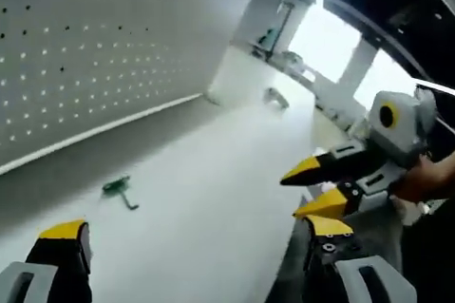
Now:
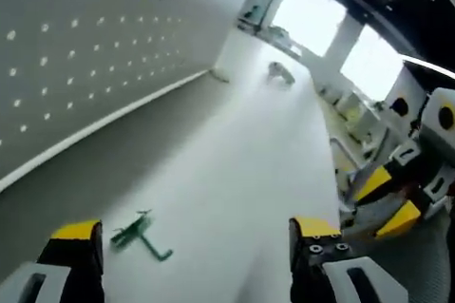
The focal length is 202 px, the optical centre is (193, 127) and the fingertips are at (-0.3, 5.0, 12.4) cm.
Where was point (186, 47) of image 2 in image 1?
[177, 75]
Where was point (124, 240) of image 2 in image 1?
[110, 195]
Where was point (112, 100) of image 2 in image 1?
[108, 114]
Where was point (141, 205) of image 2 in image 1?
[123, 174]
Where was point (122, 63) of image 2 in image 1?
[117, 86]
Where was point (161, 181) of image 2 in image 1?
[142, 166]
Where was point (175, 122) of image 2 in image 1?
[163, 132]
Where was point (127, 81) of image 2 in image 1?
[124, 100]
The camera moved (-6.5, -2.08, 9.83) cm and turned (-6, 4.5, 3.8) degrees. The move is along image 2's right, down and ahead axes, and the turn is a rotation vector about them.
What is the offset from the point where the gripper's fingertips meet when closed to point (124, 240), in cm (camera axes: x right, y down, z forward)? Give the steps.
In image 1: (110, 195)
Lens distortion: too large to triangulate
Estimated depth ≈ 13.8 cm
Right of the camera ≈ -5.6 cm
Down from the camera ≈ 9.1 cm
From the fingertips = (right, down, depth) - fingertips = (-5.6, 9.1, 13.8) - (-0.3, 5.0, 12.4) = (-5.3, 4.1, 1.4) cm
Between the fingers? no
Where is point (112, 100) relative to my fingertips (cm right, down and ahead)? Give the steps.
In image 1: (108, 114)
Lens distortion: too large to triangulate
Estimated depth ≈ 21.7 cm
Right of the camera ≈ -9.3 cm
Down from the camera ≈ -3.1 cm
From the fingertips = (right, down, depth) - fingertips = (-9.3, -3.1, 21.7) - (-0.3, 5.0, 12.4) = (-9.0, -8.1, 9.3) cm
Between the fingers? no
